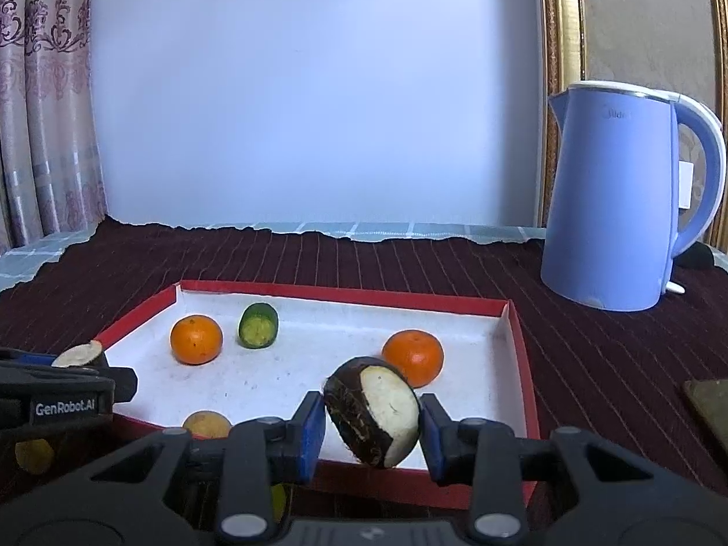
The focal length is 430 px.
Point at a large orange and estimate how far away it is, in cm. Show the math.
Pixel: (412, 350)
Endpoints: (395, 333), (437, 375)
Size in pixels = sqrt((437 - 395)**2 + (375 - 333)**2) = 59 px
Actual size ~ 4.0 cm
Distance from the camera = focal length * actual size / size in pixels = 430 * 4.0 / 59 = 29.2 cm
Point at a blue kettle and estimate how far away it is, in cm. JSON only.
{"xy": [615, 238], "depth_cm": 37.3}
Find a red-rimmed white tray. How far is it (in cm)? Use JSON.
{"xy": [328, 327], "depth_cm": 36.9}
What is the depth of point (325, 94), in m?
0.843
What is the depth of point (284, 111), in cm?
88.0
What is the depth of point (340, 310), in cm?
36.6
